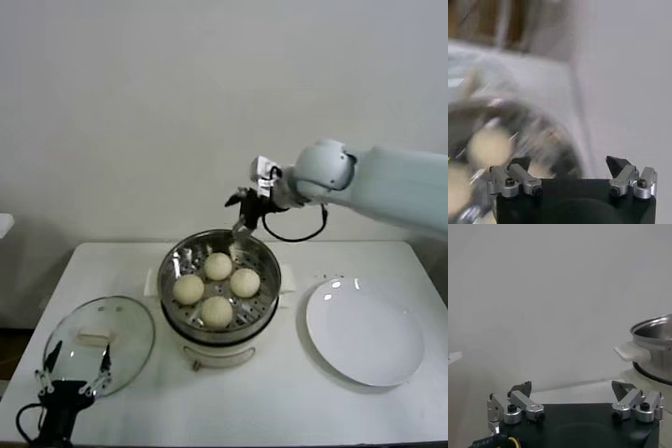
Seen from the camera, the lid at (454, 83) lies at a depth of 57.7 centimetres.
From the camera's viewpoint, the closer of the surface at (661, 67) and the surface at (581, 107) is the surface at (661, 67).
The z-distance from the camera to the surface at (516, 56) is 71.2 centimetres.
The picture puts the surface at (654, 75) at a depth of 44.0 centimetres.
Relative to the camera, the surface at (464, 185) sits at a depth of 31.9 centimetres.
